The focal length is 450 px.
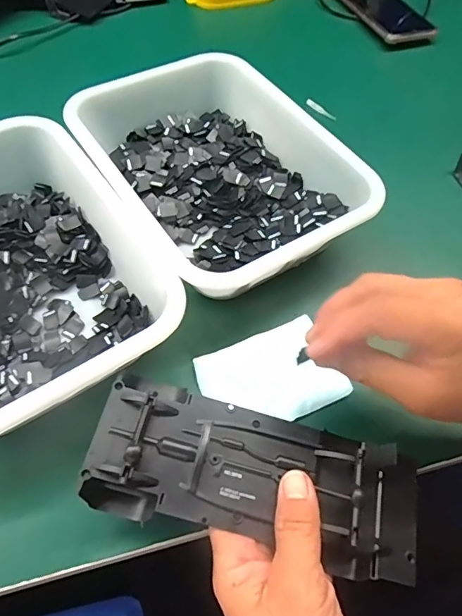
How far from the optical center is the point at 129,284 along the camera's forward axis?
1.162 feet

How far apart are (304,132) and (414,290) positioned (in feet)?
0.722

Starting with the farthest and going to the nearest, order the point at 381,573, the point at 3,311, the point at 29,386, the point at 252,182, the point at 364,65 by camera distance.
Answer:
the point at 364,65
the point at 252,182
the point at 3,311
the point at 29,386
the point at 381,573

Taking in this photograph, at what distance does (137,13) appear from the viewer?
0.615m

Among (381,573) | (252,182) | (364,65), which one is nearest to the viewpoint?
(381,573)

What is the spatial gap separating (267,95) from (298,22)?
12.20 inches

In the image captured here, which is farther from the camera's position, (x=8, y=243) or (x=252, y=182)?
(x=252, y=182)

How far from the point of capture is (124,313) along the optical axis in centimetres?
34.2

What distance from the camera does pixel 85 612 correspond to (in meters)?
0.501

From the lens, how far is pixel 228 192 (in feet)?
1.356

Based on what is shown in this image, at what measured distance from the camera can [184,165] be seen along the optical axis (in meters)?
0.419

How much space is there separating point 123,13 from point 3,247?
433 millimetres

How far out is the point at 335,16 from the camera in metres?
0.631

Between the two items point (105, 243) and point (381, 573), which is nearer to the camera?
point (381, 573)

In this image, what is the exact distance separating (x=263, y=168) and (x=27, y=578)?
362 mm

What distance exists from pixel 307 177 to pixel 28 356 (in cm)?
27.9

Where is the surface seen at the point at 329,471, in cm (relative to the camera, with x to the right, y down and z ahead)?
(6.0, 9.9, 27.4)

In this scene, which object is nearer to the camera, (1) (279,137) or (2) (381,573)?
(2) (381,573)

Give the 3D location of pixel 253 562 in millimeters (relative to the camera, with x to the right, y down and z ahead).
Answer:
(11, 130, 232)

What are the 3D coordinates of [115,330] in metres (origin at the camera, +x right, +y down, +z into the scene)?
(-0.085, 0.017, 0.334)

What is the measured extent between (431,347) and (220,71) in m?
0.354

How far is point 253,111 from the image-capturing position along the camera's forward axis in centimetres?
44.5

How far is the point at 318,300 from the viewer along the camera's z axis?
371 millimetres
